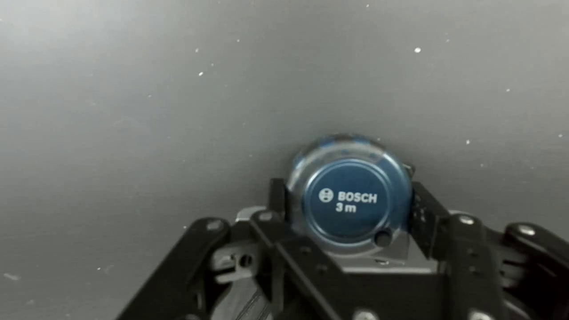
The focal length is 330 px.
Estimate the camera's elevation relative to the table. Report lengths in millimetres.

192

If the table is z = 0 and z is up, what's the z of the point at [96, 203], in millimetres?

0

